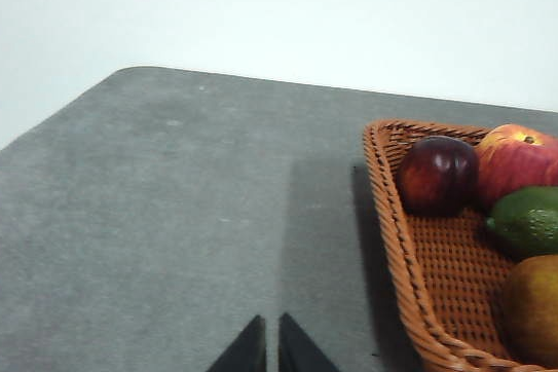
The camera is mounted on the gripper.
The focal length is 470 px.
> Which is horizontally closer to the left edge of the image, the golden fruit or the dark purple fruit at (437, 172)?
the dark purple fruit
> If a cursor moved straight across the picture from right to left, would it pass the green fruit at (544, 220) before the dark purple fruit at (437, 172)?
yes
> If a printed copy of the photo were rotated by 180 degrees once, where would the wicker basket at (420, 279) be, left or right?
left
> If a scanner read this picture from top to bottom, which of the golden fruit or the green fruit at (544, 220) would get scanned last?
the golden fruit
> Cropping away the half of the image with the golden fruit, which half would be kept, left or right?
left
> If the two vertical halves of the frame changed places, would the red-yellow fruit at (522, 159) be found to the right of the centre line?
no
